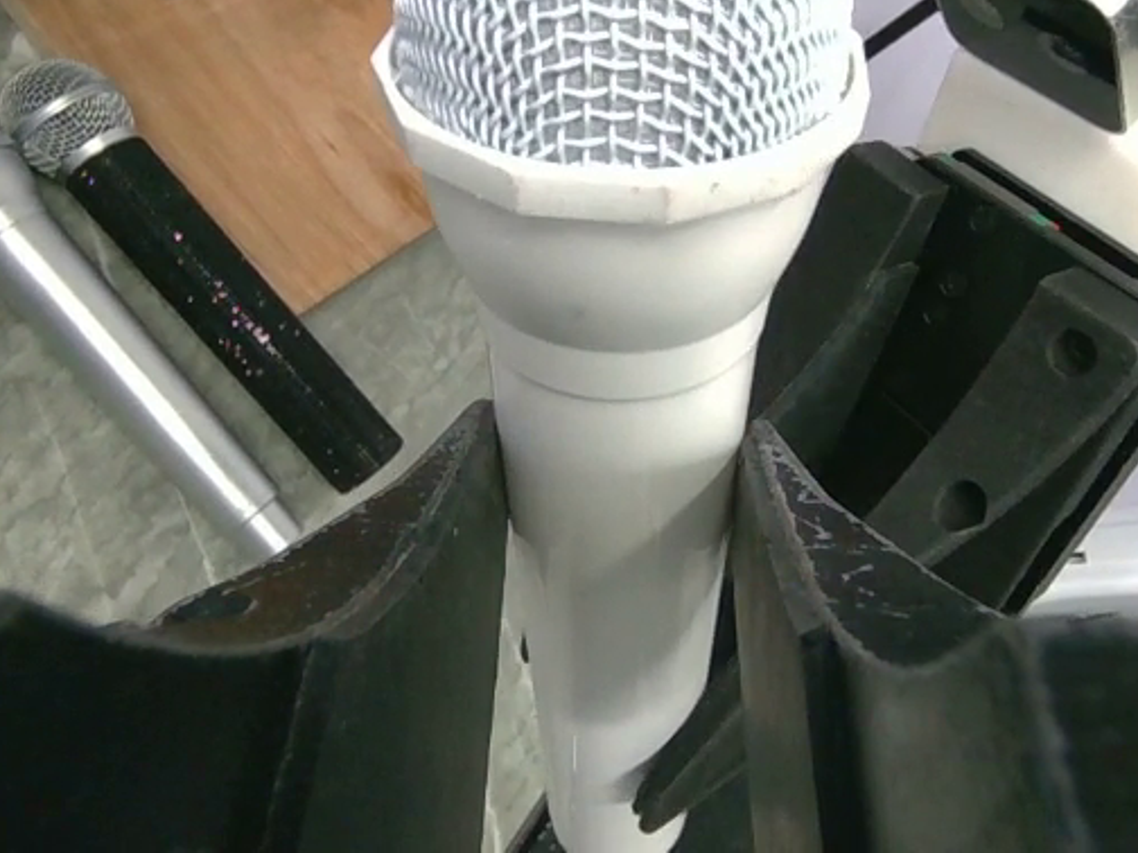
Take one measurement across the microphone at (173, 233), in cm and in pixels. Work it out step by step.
Real span ≈ 22.9 cm
Endpoints: (21, 72), (388, 461)
Span in the image = √((388 − 21)² + (461 − 72)²) = 535 px
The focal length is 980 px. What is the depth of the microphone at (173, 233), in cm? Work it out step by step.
Distance = focal length × real span / span in the image = 980 × 22.9 / 535 = 41.9 cm
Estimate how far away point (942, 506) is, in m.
0.17
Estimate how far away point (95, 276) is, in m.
0.41
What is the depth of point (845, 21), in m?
0.10
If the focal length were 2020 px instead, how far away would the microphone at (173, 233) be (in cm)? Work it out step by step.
Distance = focal length × real span / span in the image = 2020 × 22.9 / 535 = 86.5 cm
